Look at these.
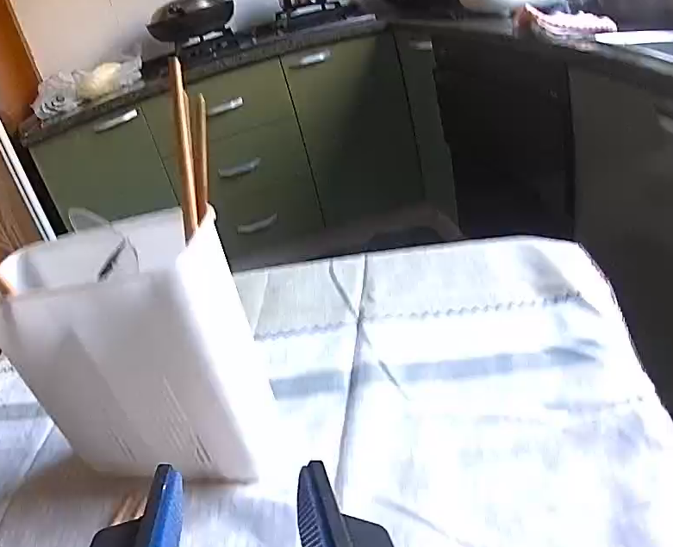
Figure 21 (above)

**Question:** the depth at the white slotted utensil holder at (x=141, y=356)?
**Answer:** 244 mm

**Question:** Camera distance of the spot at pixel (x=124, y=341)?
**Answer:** 240 mm

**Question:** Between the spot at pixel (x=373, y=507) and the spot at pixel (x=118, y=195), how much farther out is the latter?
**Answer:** 1386 mm

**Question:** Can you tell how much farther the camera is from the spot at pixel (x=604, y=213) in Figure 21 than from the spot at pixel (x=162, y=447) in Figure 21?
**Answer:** 677 mm

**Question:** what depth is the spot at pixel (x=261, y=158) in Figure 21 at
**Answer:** 1744 mm

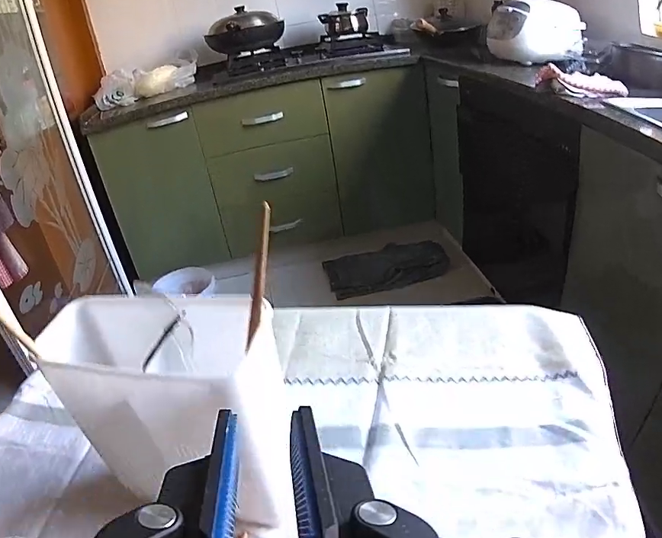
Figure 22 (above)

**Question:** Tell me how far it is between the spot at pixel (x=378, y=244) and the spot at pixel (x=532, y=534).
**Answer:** 1731 mm

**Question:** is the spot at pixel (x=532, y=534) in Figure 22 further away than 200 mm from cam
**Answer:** yes

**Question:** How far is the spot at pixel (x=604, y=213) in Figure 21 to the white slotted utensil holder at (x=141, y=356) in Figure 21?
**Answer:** 977 mm

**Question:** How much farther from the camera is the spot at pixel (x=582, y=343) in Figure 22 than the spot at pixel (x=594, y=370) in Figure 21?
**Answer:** 77 mm

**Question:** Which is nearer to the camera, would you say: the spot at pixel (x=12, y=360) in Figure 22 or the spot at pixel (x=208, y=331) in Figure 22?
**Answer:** the spot at pixel (x=208, y=331) in Figure 22

